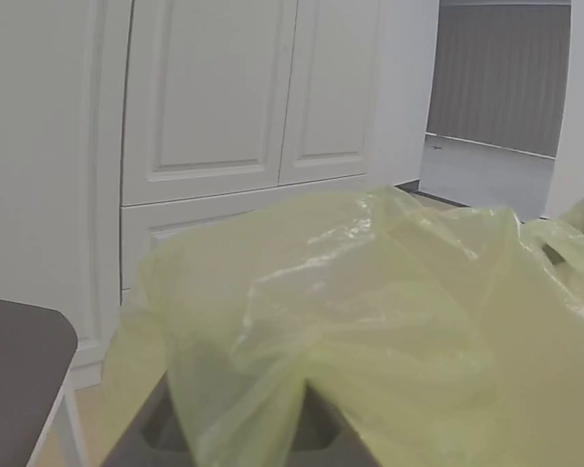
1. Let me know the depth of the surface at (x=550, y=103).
183.6 inches
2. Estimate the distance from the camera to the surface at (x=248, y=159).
31.1 inches
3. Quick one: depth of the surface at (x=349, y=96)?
37.7 inches
